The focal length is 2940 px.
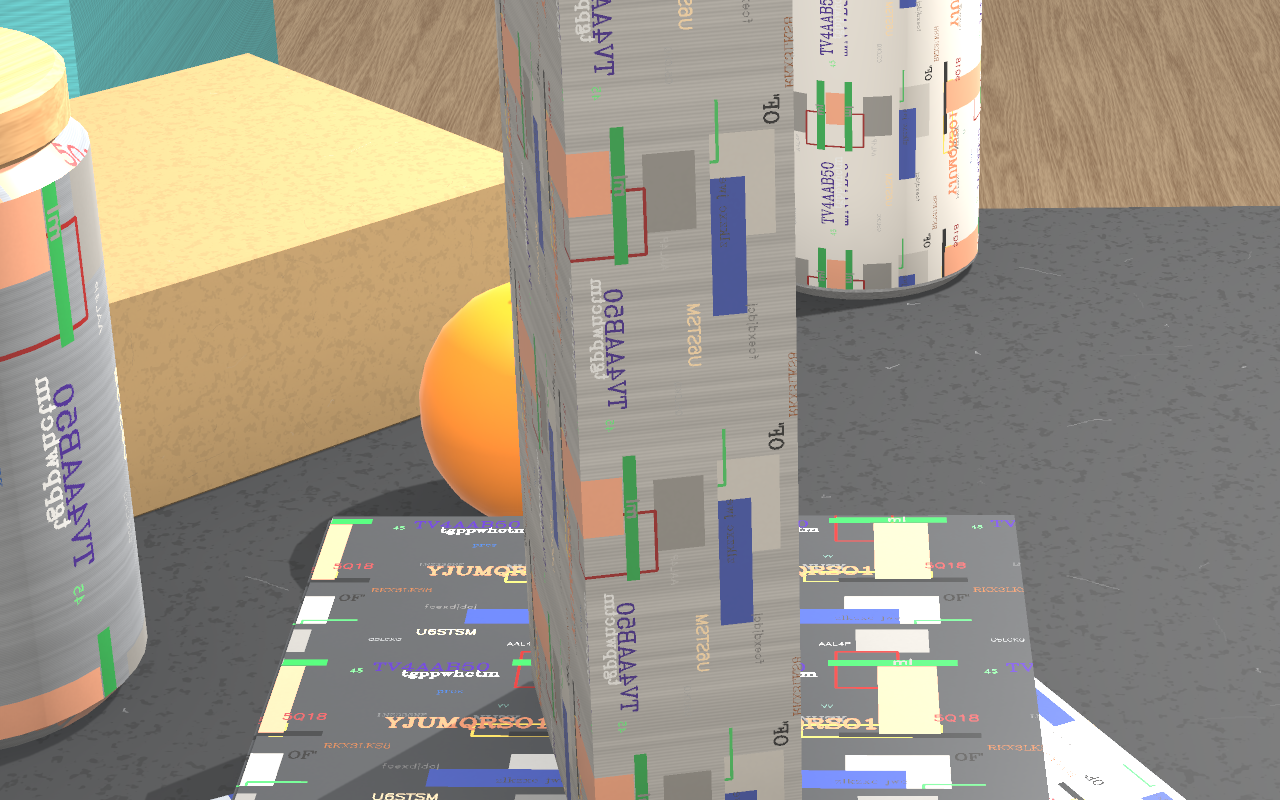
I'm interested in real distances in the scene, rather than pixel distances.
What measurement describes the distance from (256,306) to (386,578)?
0.17 metres

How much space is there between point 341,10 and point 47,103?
279.6 centimetres

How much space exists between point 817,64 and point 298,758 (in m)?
0.37

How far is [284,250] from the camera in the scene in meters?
0.79

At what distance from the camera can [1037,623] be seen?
0.72m

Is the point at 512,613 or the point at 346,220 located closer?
the point at 512,613

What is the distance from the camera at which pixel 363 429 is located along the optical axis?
2.722ft

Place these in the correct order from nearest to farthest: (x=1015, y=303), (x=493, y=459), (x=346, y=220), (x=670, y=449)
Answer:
1. (x=670, y=449)
2. (x=493, y=459)
3. (x=346, y=220)
4. (x=1015, y=303)

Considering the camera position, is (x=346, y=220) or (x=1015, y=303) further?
(x=1015, y=303)

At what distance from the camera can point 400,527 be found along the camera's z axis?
66.2cm

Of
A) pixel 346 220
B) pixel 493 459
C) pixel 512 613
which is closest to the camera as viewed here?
pixel 512 613

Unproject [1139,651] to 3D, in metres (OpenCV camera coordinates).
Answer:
(0.120, 0.060, 0.705)

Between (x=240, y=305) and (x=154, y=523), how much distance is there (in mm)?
63

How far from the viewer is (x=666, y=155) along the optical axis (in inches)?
18.19

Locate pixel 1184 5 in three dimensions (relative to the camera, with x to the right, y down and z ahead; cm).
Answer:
(61.4, -44.5, 331.0)

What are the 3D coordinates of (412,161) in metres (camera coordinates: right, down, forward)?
(-0.066, -0.069, 0.853)

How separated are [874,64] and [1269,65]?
2.32m

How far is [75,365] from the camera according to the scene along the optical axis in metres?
0.66

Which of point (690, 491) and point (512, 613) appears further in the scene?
point (512, 613)

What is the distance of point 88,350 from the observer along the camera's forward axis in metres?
0.66

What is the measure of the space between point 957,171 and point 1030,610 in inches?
8.50

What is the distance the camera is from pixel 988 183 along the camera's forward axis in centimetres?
280.5

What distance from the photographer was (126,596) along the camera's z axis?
27.26 inches
